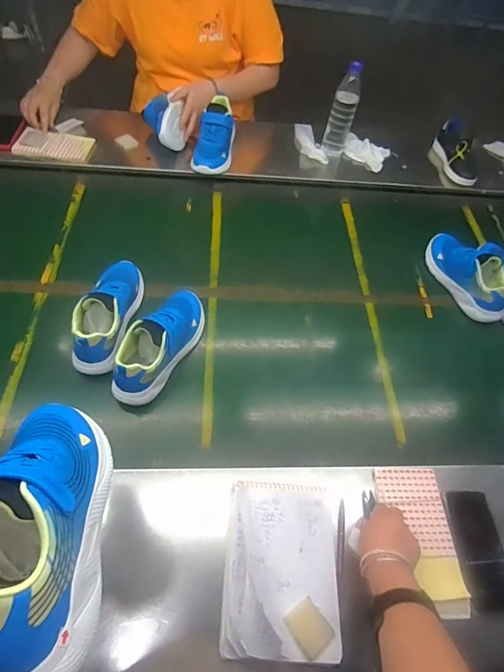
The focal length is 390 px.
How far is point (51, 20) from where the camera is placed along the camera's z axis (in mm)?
1497

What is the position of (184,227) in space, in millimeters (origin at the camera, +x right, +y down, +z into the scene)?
(-172, -277, 1004)

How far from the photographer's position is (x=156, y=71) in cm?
109.1

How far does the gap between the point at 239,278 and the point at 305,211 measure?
0.255 metres

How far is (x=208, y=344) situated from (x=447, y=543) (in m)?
0.510

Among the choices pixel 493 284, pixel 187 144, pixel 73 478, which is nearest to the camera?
pixel 73 478

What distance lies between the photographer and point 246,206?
1.058 m

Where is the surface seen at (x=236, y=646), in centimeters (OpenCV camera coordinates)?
(-1.9, 37.7, 47.7)

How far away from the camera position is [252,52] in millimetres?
1071

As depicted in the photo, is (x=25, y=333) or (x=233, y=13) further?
(x=233, y=13)

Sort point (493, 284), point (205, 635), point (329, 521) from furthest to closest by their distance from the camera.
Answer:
point (493, 284), point (329, 521), point (205, 635)

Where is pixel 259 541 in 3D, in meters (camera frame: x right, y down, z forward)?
(0.010, 0.288, 0.552)

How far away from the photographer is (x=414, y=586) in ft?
1.445

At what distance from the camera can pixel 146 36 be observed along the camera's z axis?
1028 mm

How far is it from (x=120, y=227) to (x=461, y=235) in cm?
85.8

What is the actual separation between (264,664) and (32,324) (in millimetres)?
676

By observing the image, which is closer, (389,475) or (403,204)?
(389,475)

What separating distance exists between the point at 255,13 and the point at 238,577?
1221mm

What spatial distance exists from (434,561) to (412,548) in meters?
0.090

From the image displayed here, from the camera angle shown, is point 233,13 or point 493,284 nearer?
point 493,284

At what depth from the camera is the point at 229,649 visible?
0.486 metres

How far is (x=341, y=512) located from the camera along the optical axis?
1.961ft

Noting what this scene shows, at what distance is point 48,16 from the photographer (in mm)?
1483
